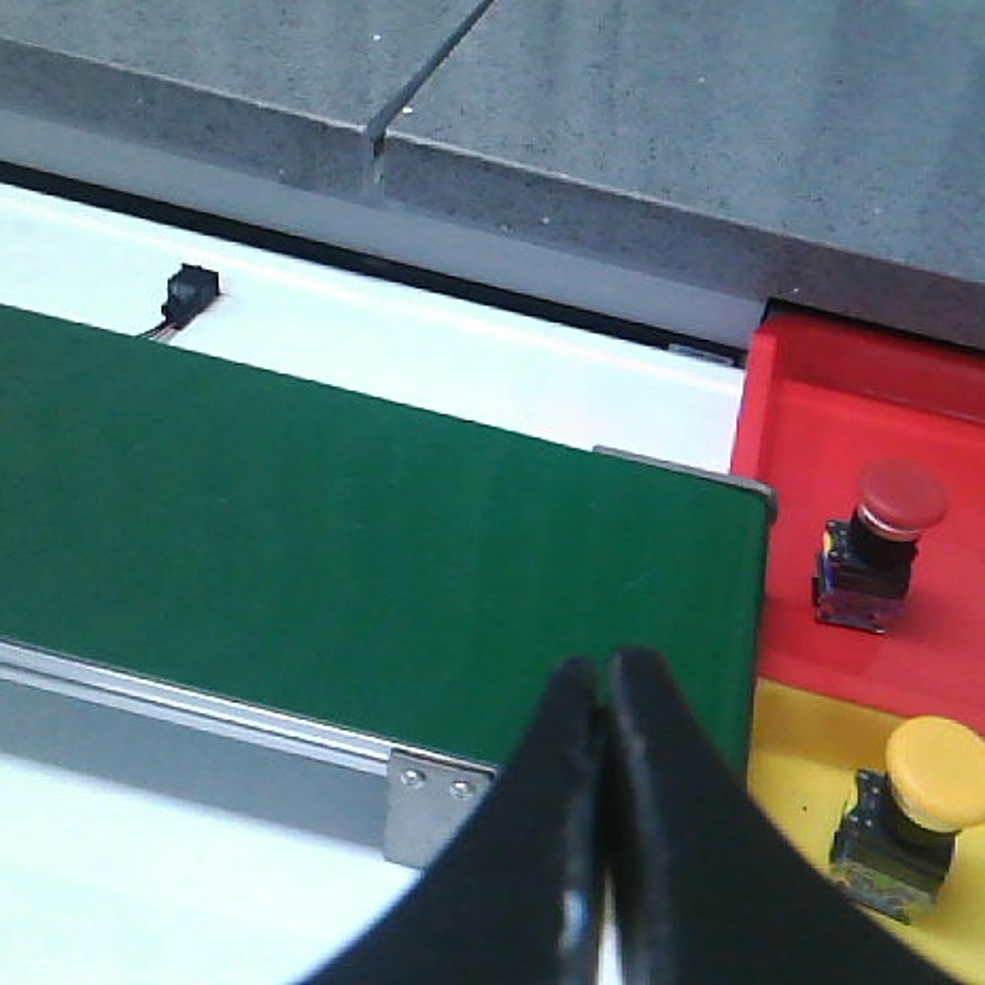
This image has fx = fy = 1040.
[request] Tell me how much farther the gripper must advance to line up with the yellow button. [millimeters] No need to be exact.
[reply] 183 mm
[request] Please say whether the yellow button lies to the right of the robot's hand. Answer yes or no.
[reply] yes
